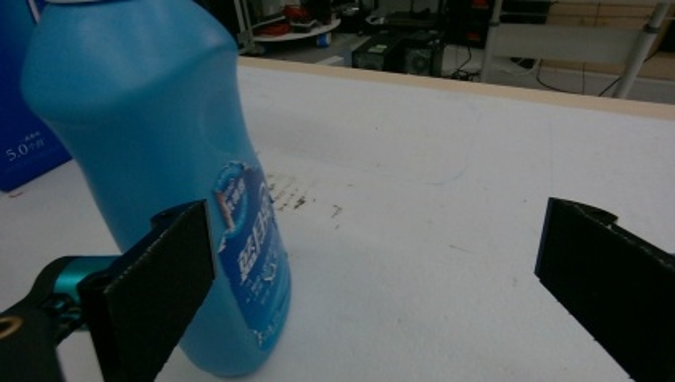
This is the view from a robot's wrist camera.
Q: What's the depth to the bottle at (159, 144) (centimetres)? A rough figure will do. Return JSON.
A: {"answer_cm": 10}
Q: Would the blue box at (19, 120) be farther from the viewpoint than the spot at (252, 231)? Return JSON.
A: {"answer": true}
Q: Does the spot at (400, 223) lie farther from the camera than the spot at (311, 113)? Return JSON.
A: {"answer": false}
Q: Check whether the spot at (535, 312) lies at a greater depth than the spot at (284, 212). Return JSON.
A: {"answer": false}
